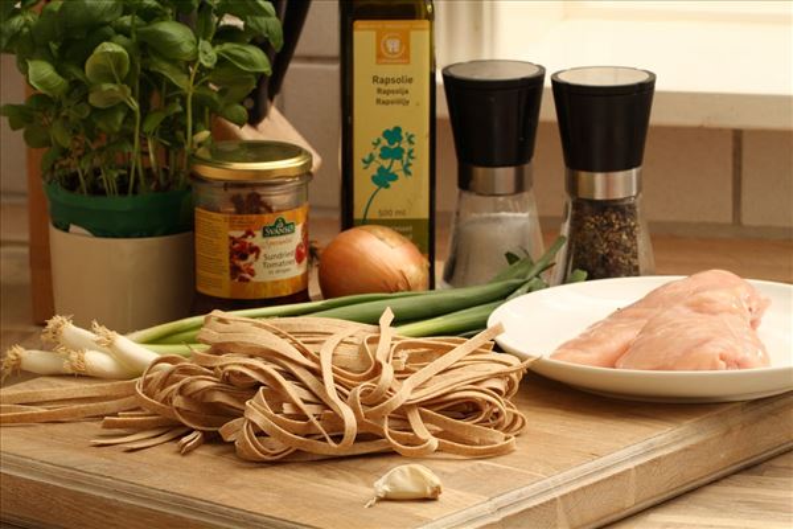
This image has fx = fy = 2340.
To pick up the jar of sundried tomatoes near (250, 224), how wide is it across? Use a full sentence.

For the jar of sundried tomatoes near (250, 224), the width is 7 cm.

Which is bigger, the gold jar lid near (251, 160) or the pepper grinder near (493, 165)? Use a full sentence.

Taking the pepper grinder near (493, 165) and the gold jar lid near (251, 160) at their real sizes, the bigger is the pepper grinder.

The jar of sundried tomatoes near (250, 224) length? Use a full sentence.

Measured end to end, the jar of sundried tomatoes near (250, 224) is approximately 10 cm.

